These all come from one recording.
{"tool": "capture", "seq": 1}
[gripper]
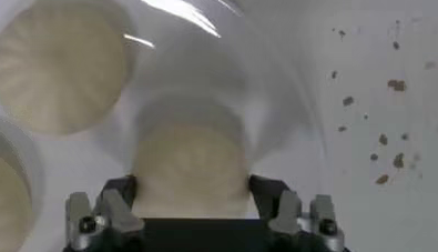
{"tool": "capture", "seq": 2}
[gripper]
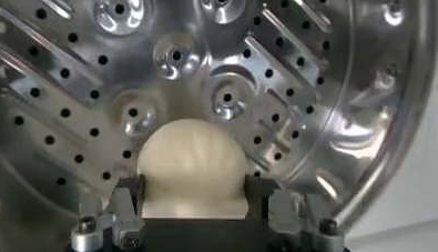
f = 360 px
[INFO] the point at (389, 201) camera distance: 55.3 centimeters
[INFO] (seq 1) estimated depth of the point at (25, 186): 22.0 centimeters
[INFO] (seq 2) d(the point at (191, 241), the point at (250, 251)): 2.4 centimeters
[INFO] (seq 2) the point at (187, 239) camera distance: 15.4 centimeters
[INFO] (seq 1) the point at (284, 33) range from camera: 25.8 centimeters
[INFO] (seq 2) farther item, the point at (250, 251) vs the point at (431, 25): The point at (431, 25)
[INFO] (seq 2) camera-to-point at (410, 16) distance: 25.4 centimeters
